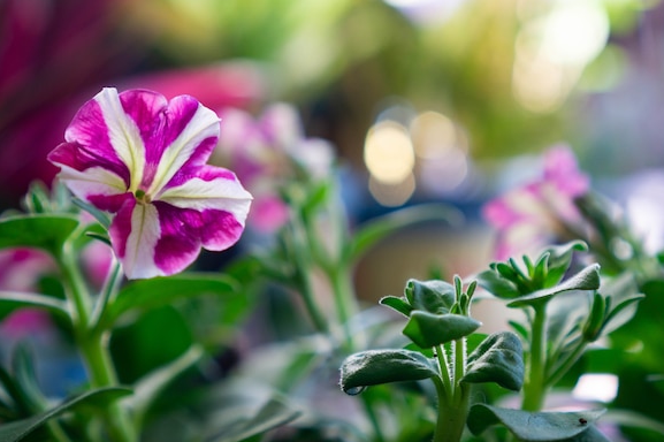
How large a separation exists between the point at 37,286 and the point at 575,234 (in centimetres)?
34

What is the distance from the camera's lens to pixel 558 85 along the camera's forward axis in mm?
1368

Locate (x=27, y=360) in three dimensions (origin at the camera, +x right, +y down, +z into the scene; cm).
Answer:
(-16, 7, 40)

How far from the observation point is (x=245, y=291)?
1.70ft

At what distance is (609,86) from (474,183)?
0.42 meters

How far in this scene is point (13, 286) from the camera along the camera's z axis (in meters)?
0.53

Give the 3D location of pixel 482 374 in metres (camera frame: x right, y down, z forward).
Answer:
(0.05, 0.05, 0.26)

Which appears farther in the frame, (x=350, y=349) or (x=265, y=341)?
(x=265, y=341)

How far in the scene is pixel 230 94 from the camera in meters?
0.93

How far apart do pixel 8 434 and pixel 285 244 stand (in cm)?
19

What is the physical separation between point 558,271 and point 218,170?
143 mm

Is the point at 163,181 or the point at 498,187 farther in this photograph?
the point at 498,187

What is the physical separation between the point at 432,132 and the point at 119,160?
1112 millimetres

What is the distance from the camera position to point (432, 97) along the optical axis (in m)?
1.35

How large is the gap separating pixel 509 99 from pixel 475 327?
3.78ft

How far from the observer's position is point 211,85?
0.93 m

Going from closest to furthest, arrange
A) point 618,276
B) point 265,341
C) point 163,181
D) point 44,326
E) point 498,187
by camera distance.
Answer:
point 163,181
point 618,276
point 44,326
point 265,341
point 498,187

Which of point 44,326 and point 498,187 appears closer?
point 44,326

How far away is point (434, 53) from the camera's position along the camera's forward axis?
52.6 inches

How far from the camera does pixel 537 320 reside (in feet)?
1.01

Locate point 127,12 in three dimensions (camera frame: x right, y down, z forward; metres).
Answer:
(-0.32, -0.32, 1.19)

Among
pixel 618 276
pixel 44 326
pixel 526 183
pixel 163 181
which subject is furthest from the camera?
pixel 44 326

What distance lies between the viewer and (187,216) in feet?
0.98
